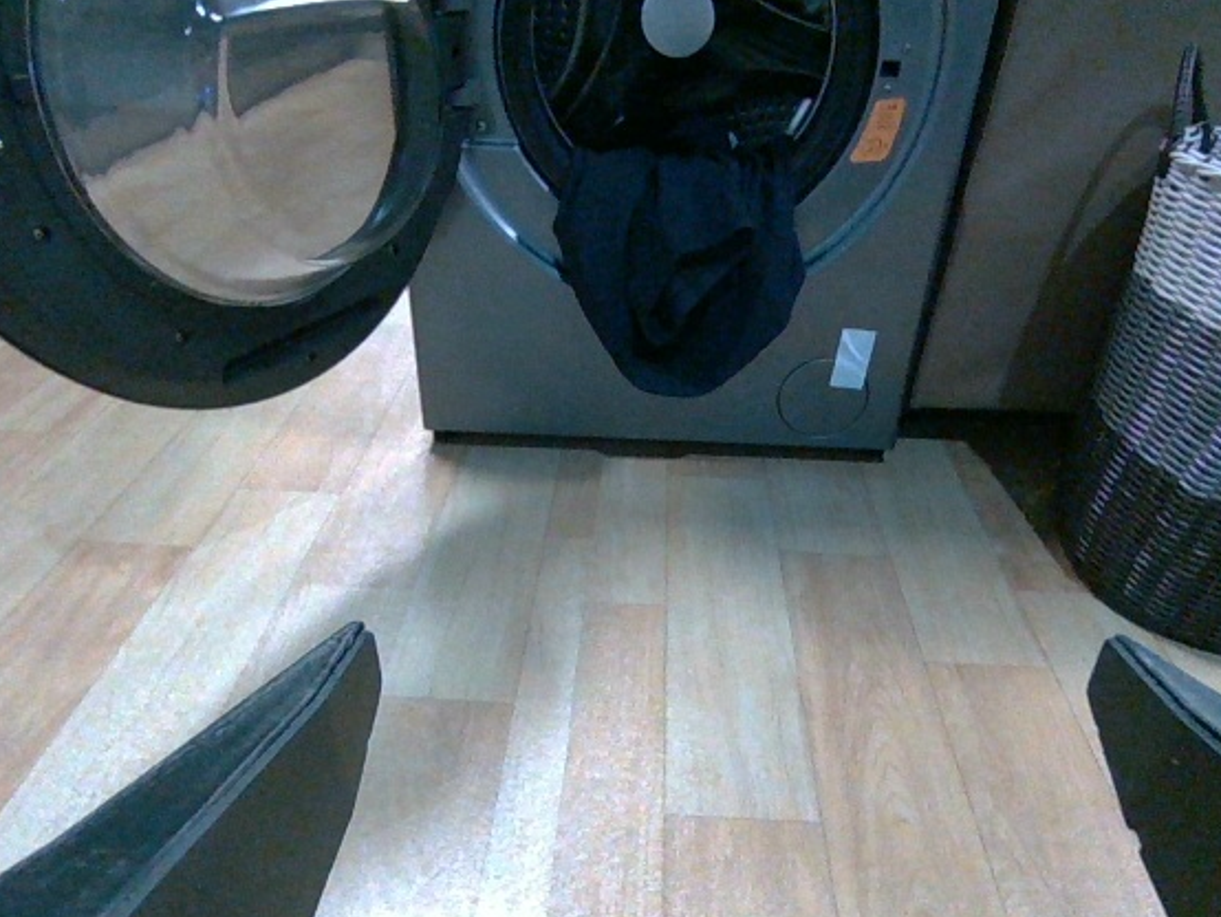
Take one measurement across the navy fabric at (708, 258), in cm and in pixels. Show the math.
Real span: about 25.7 cm
Endpoints: (574, 286), (796, 240)
Span in pixels = sqrt((796 - 574)^2 + (286 - 240)^2) = 227 px
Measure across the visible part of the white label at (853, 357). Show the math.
Real span: about 8.2 cm
Endpoints: (847, 389), (859, 329)
Span in pixels = sqrt((859 - 847)^2 + (389 - 329)^2) = 61 px
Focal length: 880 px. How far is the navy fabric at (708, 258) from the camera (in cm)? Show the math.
Distance from the camera = focal length * real span / span in pixels = 880 * 25.7 / 227 = 99.6 cm
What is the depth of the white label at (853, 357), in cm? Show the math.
Distance from the camera = focal length * real span / span in pixels = 880 * 8.2 / 61 = 118.3 cm
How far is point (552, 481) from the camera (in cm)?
110.7
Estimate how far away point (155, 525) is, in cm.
98.3
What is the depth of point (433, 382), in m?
1.159
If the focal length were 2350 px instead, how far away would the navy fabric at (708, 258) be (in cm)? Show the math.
Distance from the camera = focal length * real span / span in pixels = 2350 * 25.7 / 227 = 266.1 cm
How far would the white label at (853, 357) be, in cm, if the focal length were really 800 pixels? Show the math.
Distance from the camera = focal length * real span / span in pixels = 800 * 8.2 / 61 = 107.5 cm
